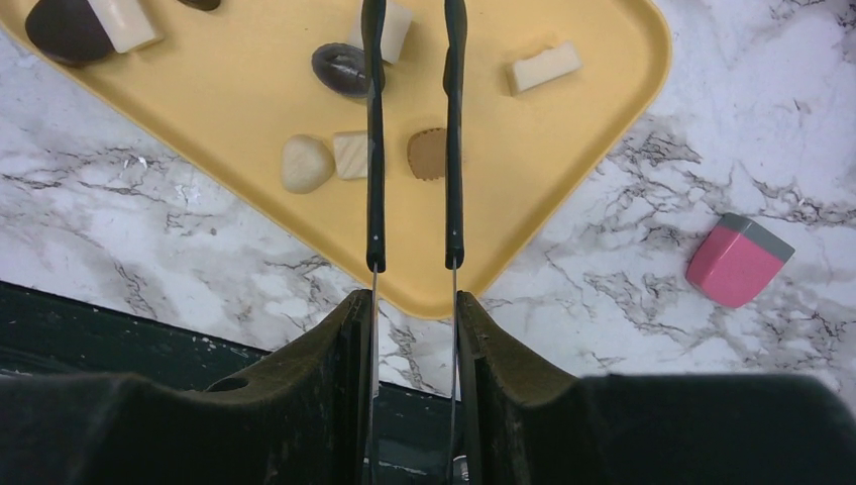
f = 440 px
The physical width of the pink eraser comes out to 48mm.
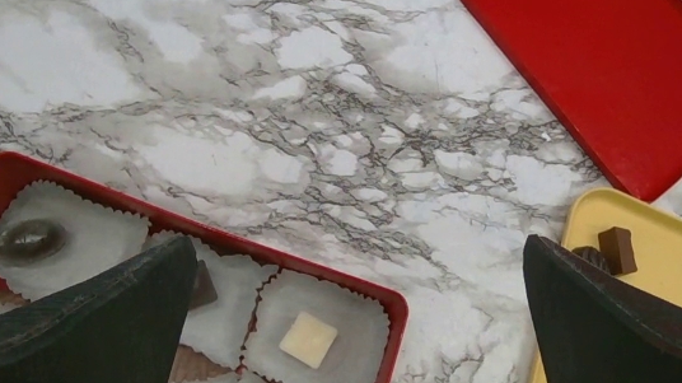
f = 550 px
The physical width of the white square comes out to 27mm.
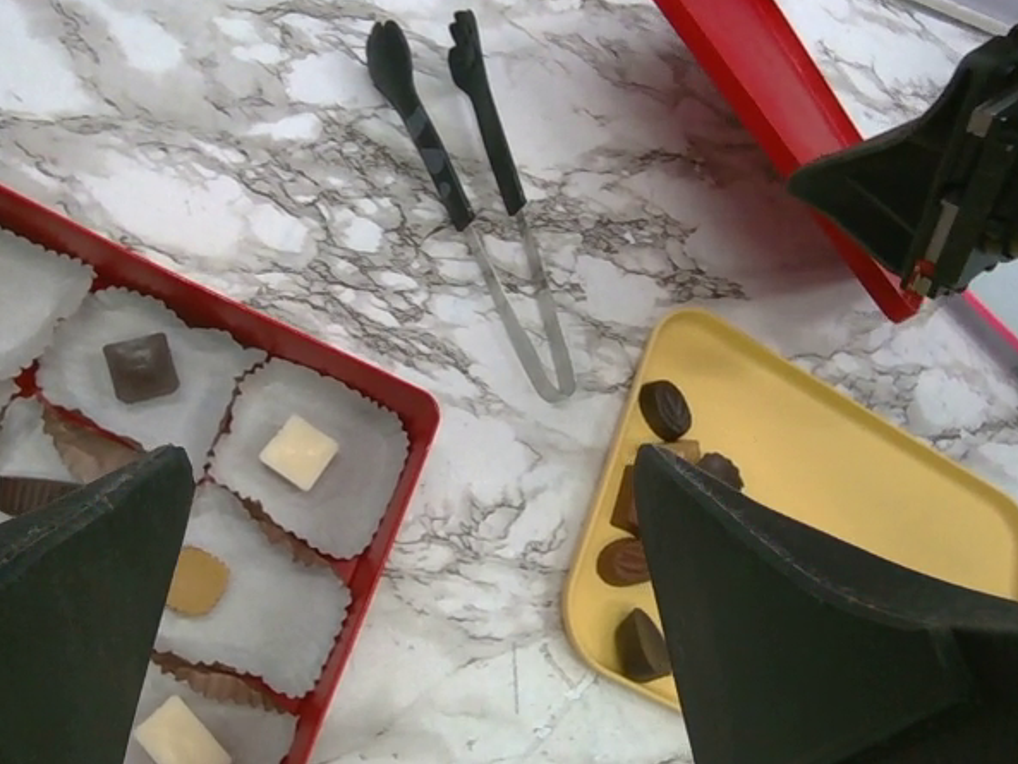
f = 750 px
The physical width of the dark square located at (139, 364) comes out to 27mm.
